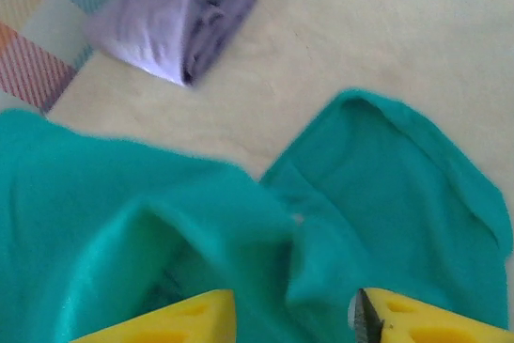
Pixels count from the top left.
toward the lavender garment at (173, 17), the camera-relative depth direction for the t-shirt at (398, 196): farther
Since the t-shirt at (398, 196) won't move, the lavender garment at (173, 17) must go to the right in the image to meet it.
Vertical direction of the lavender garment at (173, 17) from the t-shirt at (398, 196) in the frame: up
